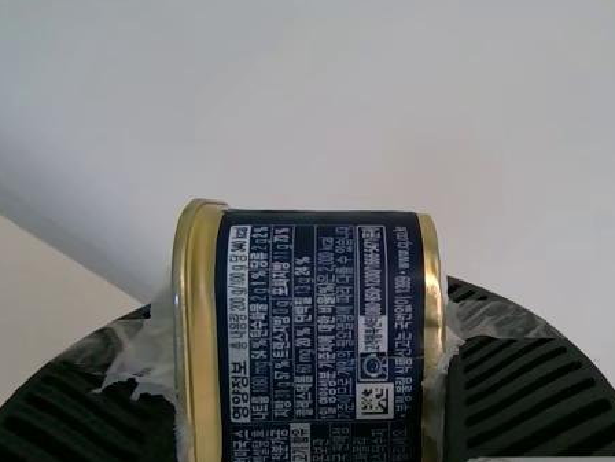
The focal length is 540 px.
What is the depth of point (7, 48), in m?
0.432
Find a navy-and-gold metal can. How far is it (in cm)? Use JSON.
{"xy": [310, 310], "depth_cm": 9.8}
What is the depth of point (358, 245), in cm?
10.0
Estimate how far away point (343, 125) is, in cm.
52.2
